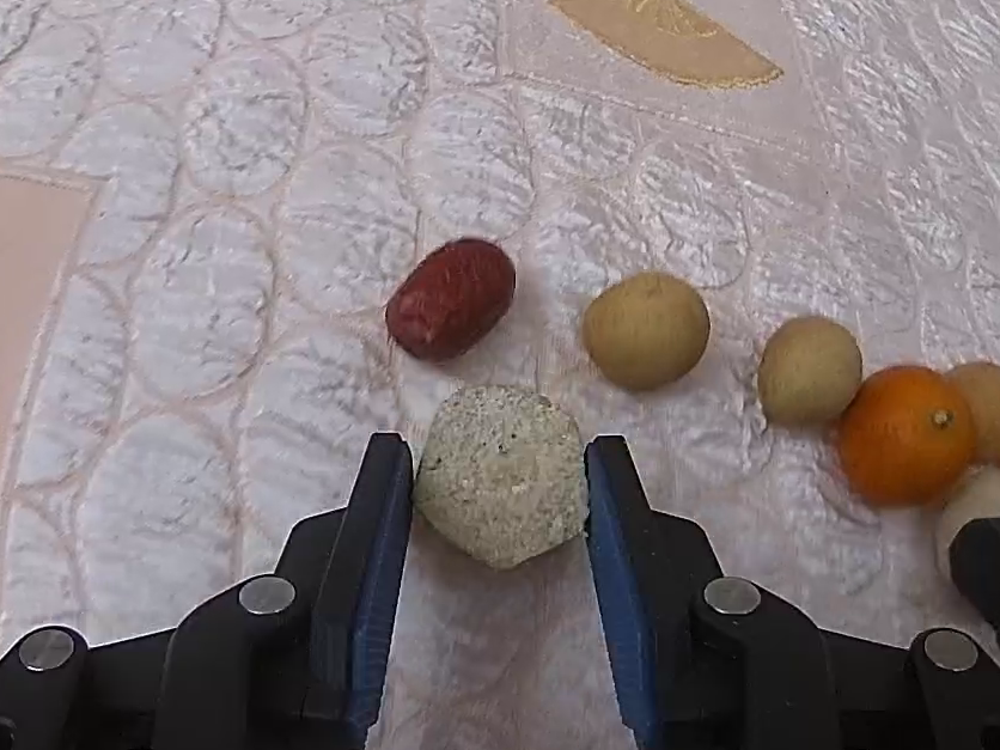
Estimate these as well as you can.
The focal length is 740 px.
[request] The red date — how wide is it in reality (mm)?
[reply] 18 millimeters
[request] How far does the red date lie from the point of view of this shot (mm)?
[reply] 138 millimeters
